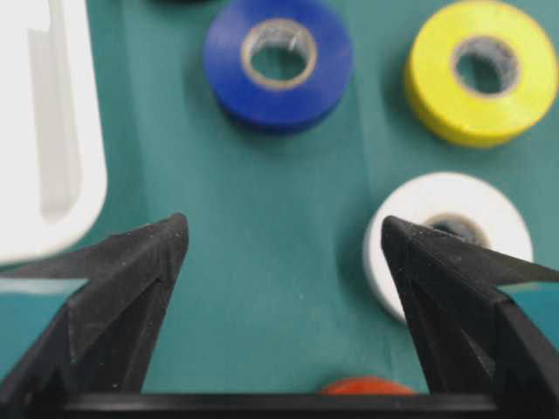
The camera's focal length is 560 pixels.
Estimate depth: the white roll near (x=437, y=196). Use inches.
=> I'd estimate 10.3 inches.
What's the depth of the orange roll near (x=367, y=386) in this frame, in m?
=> Roughly 0.248 meters.
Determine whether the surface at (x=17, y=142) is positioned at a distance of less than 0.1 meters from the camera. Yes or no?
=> No.
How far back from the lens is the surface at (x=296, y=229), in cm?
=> I'd say 27.5 centimeters.
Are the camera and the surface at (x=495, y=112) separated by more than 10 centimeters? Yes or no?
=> Yes.
